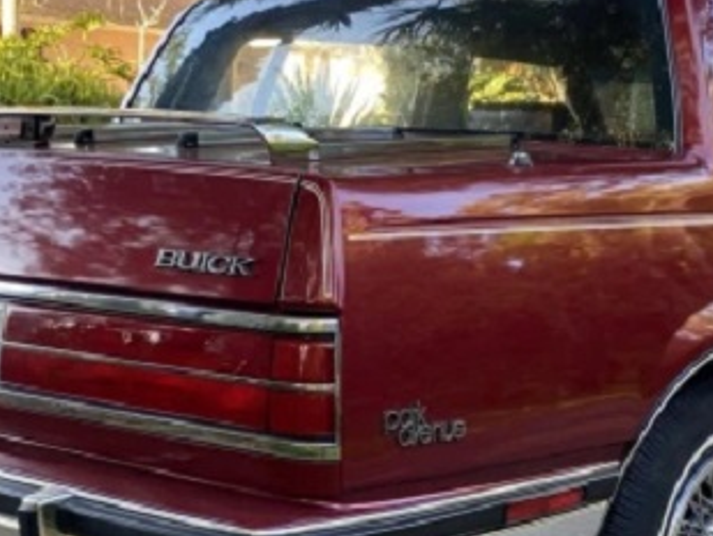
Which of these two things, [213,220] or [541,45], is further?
[541,45]

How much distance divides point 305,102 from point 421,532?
183 cm

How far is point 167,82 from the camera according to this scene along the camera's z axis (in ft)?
14.1

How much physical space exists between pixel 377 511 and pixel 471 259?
50 centimetres

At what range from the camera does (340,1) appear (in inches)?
156

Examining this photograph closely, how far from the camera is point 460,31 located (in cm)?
368

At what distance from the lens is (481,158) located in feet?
9.77

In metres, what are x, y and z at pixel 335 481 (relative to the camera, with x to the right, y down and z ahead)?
(-0.03, 0.36, 2.29)

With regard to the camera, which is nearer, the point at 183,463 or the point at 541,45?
the point at 183,463

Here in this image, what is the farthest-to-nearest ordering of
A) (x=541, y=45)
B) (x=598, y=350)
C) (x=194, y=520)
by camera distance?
1. (x=541, y=45)
2. (x=598, y=350)
3. (x=194, y=520)

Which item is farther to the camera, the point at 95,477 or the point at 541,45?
the point at 541,45

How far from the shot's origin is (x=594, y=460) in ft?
8.98

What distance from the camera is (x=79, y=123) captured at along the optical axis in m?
3.50

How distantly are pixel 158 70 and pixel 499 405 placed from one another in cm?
223

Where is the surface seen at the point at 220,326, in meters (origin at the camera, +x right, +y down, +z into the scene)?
(-0.23, 0.10, 2.35)

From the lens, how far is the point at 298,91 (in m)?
3.98

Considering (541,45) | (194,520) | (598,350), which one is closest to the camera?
(194,520)

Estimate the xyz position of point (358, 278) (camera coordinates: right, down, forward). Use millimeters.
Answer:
(4, 18, 2323)

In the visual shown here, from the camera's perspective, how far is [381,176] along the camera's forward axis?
97.7 inches

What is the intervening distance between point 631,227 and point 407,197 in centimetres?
63

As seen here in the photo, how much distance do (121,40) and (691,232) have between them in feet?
120

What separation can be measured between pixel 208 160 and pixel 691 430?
125 centimetres

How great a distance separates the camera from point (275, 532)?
2201 millimetres
